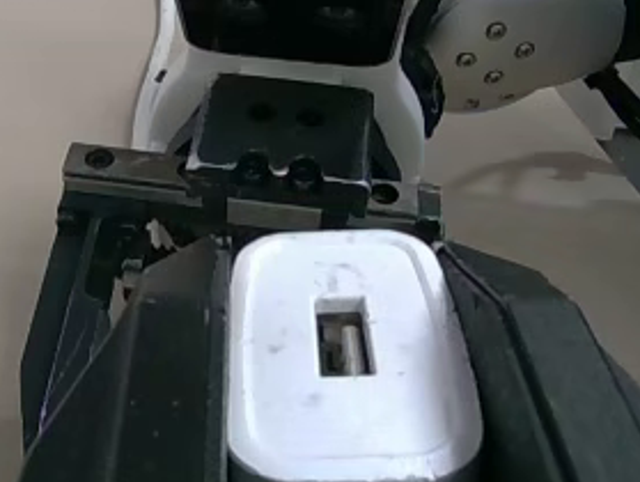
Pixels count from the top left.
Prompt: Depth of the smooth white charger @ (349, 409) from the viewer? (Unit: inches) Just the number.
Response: 3.1

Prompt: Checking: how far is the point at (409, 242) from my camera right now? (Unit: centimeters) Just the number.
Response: 9.7

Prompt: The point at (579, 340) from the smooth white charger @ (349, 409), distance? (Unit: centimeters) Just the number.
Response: 2.0

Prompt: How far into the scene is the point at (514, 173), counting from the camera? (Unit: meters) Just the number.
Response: 0.325

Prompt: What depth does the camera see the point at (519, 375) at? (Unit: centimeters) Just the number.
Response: 7.5

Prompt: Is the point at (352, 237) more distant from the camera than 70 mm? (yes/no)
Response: Yes.

